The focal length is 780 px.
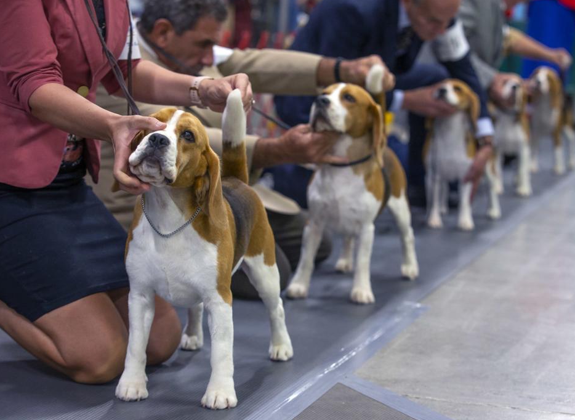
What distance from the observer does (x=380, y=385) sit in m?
2.36

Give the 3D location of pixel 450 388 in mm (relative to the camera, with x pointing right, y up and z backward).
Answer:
(494, -540, -2353)

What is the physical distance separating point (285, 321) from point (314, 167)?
805 millimetres

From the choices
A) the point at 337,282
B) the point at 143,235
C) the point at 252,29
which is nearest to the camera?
the point at 143,235

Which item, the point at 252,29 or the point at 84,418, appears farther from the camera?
the point at 252,29

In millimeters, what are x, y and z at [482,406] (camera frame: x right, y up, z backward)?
(560, -564, -2234)

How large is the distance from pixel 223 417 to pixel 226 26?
18.9ft

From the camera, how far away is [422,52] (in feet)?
18.5

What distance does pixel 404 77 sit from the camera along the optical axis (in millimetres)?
4993

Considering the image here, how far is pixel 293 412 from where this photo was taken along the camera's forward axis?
2.14 metres

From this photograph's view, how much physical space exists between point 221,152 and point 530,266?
214cm

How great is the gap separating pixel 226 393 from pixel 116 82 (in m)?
1.07

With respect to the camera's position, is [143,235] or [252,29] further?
[252,29]

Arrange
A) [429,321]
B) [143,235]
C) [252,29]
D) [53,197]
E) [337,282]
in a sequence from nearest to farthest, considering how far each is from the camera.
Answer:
[143,235] < [53,197] < [429,321] < [337,282] < [252,29]

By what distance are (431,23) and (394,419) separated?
7.60 ft

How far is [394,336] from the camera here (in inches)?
111

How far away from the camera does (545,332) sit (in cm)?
293

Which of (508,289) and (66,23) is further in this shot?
(508,289)

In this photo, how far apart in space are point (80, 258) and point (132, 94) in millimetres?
562

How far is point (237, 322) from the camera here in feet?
9.52

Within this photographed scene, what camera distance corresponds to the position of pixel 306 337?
2.76 metres

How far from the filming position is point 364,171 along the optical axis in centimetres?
314

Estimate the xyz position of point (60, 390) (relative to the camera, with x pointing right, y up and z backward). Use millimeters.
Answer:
(-650, -516, -2226)
